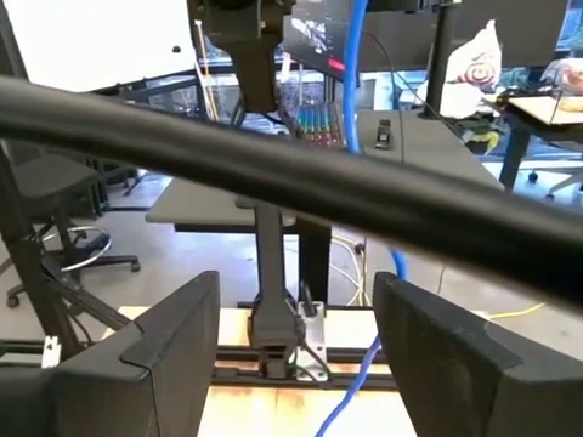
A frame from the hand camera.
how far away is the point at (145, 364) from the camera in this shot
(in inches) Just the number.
2.3
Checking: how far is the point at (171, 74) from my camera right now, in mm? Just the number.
2770
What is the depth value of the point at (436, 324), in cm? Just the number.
7.6
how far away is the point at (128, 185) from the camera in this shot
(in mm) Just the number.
3140
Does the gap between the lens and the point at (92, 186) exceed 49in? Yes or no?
Yes.
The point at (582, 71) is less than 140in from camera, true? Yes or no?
Yes.
